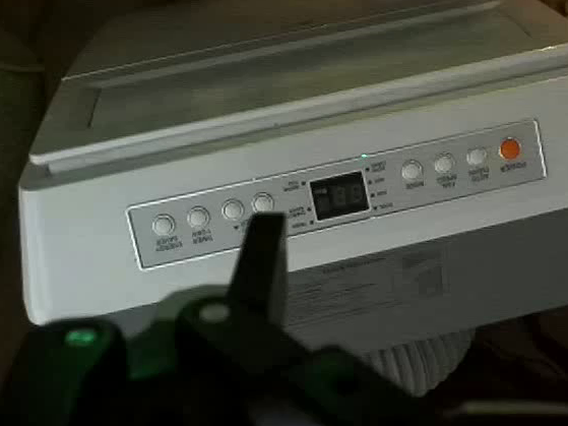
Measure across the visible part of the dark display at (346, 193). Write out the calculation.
Actual size ≈ 4.0 cm
Edges: (313, 201), (365, 190)
Size in pixels = √((365 − 313)² + (201 − 190)²) = 53 px
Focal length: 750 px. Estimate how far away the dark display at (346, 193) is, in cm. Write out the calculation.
Distance = focal length × actual size ÷ size in pixels = 750 × 4.0 ÷ 53 = 56.6 cm
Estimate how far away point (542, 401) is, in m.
1.242
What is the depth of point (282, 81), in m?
0.596
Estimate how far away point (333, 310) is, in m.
0.613
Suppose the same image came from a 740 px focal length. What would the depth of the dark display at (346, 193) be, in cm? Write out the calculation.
Distance = focal length × actual size ÷ size in pixels = 740 × 4.0 ÷ 53 = 55.8 cm
